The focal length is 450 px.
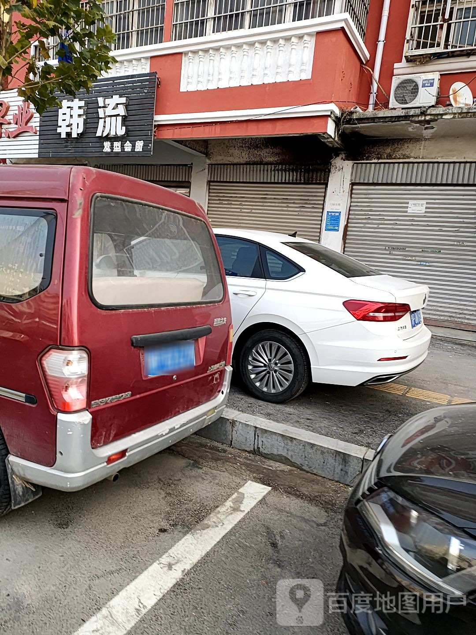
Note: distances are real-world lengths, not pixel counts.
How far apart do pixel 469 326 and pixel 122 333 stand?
25.2ft

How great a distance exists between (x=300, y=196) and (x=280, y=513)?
7476 millimetres

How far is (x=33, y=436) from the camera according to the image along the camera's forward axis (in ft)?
7.16

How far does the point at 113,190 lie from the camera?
236cm

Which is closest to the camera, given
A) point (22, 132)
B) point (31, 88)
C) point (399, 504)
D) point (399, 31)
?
point (399, 504)

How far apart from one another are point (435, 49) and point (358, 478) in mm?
8530

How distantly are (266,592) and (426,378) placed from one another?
4027mm

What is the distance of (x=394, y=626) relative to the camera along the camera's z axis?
55.6 inches

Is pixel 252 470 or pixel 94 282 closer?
pixel 94 282

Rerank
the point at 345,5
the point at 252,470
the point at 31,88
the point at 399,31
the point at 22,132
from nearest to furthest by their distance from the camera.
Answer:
the point at 252,470 → the point at 31,88 → the point at 345,5 → the point at 399,31 → the point at 22,132

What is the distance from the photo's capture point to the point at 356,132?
793cm

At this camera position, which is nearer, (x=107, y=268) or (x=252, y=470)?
(x=107, y=268)

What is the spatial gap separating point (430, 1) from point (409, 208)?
11.9ft

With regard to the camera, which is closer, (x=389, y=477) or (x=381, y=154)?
(x=389, y=477)

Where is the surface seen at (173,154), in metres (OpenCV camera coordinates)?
(-1.51, -3.83, 10.44)

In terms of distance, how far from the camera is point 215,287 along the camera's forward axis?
3.16m

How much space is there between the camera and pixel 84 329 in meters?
2.09

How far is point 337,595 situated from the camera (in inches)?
71.1

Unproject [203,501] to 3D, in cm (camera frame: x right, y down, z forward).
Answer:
(-22, 118, 286)

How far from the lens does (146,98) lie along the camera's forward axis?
8.27 m

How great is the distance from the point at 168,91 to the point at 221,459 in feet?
23.6

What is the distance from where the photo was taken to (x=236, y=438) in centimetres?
363

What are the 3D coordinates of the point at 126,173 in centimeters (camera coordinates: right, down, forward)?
(-287, -369, 1147)
